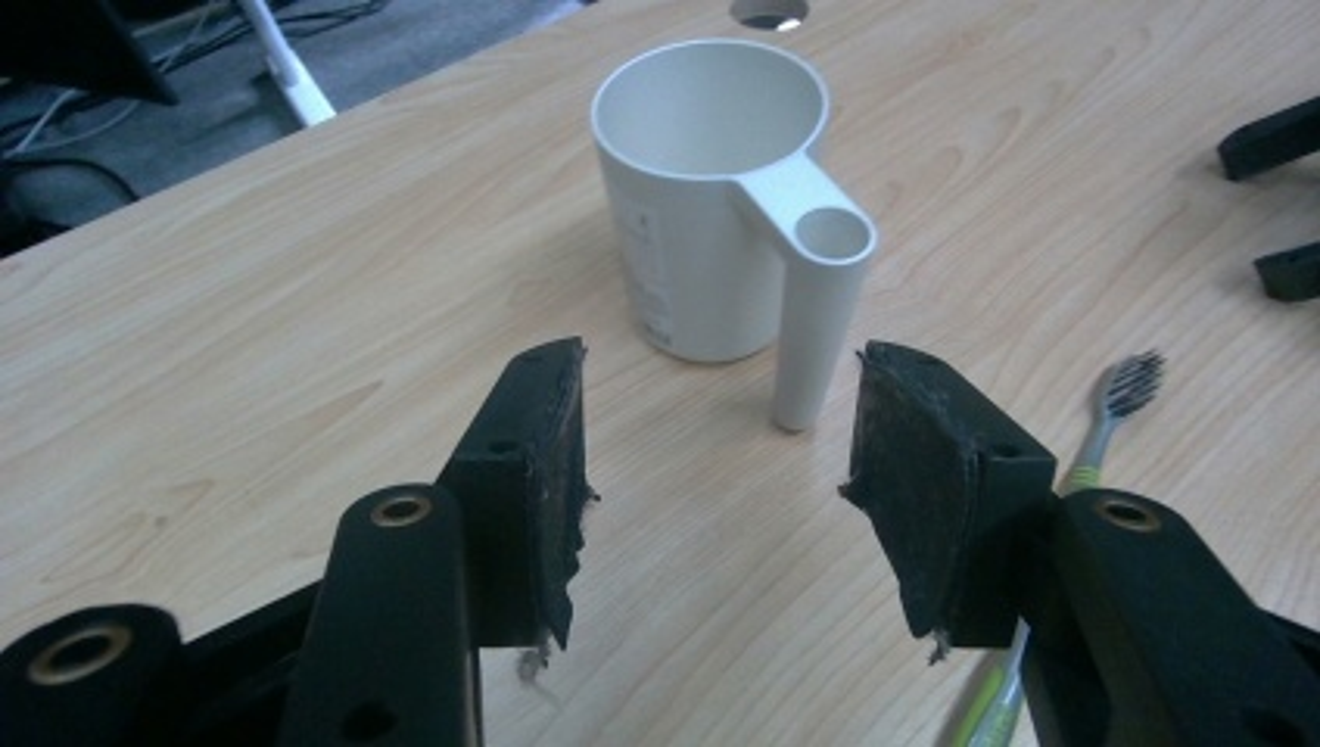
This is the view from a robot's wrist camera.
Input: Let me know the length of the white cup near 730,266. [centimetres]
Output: 14.0cm.
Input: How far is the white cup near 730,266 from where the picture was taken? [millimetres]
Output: 220mm.
